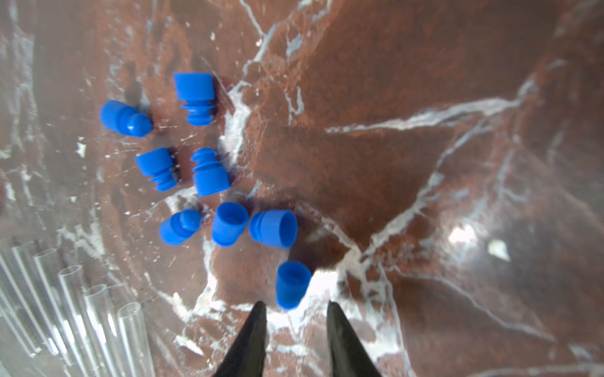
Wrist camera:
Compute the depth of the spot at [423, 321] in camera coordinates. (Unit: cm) 9.2 cm
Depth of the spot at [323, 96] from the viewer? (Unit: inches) 3.3 in
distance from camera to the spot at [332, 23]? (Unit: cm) 7.6 cm
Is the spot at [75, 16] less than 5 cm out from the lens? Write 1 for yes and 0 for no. 0
